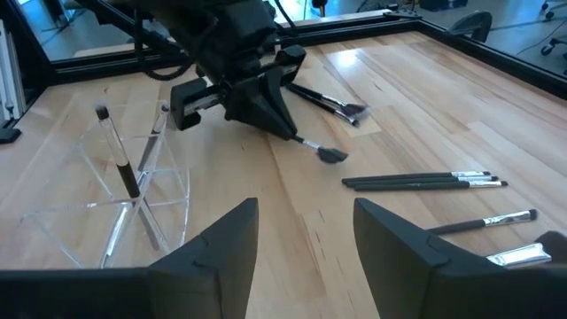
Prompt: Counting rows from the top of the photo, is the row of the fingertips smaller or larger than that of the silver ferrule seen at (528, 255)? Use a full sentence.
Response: The row number is smaller for the fingertips.

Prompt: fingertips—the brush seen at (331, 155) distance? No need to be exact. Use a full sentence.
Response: Measured from the fingertips, the brush seen at (331, 155) is 19 centimetres away.

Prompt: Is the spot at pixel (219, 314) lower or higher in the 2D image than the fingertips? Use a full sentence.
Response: In the 2D image, the spot at pixel (219, 314) appears lower than the fingertips.

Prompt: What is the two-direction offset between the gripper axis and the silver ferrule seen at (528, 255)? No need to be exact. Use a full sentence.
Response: The alignment correction needed for the silver ferrule seen at (528, 255) in gripper coordinates is 17 centimetres to the right and 8 centimetres down.

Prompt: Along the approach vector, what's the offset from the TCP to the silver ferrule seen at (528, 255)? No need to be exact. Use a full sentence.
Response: Along where the gripper points, the separation between its tips and the silver ferrule seen at (528, 255) is 7 centimetres.

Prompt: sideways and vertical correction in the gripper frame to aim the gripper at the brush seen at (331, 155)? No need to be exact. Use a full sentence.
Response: In gripper coordinates, pointing the fingers straight at the brush seen at (331, 155) calls for a shift of 4 centimetres to the right and 4 centimetres down.

